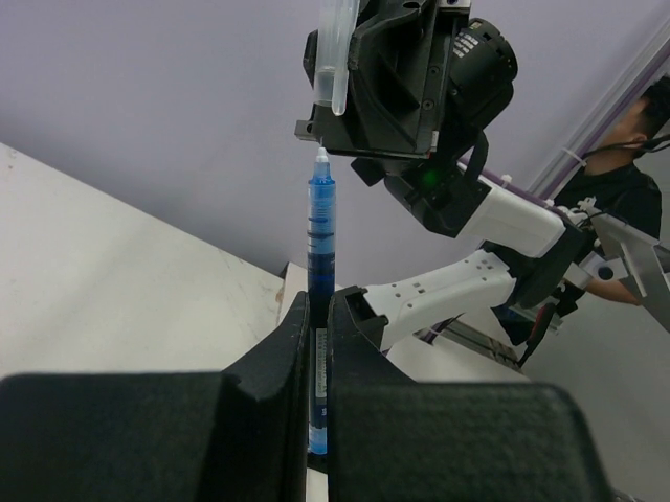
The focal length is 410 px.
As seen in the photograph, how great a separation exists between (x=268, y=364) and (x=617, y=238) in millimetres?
783

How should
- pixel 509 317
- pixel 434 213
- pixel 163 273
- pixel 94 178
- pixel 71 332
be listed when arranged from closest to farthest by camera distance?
pixel 434 213
pixel 71 332
pixel 163 273
pixel 94 178
pixel 509 317

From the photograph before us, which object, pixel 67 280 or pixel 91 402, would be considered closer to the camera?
pixel 91 402

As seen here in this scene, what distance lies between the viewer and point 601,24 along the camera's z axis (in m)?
0.597

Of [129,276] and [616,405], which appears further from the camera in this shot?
[616,405]

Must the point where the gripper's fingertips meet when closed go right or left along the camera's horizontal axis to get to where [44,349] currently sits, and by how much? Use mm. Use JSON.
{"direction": "left", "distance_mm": 272}

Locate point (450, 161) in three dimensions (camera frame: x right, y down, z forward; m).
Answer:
(0.086, -0.073, 0.322)

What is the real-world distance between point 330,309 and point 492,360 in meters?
0.875

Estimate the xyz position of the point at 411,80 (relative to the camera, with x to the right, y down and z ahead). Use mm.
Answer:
(35, -87, 204)

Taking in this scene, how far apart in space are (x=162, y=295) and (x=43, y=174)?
27.5 centimetres

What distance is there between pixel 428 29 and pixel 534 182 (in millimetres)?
570

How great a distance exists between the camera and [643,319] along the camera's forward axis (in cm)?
237.7

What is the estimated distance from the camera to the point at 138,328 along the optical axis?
0.459 metres

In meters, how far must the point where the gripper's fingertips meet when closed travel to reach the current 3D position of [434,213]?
0.211

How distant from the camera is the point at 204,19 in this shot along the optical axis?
0.582m

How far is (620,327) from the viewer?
248.0cm

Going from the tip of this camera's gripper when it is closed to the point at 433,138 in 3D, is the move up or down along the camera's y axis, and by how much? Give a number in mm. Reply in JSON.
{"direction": "up", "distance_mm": 84}

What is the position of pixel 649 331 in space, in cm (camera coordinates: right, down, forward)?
(177.5, 44.4, 232.3)

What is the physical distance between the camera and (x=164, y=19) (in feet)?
1.902

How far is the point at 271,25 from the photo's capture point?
590 millimetres

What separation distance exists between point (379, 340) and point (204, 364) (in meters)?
0.205

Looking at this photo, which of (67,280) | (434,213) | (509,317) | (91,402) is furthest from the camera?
(509,317)

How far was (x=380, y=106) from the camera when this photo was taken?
0.183 m

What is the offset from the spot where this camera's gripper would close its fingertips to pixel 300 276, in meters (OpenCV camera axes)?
(-0.065, 0.016, 0.590)

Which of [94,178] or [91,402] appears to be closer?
[91,402]

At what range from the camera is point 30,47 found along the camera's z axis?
23.06 inches

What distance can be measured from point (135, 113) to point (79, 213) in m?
0.183
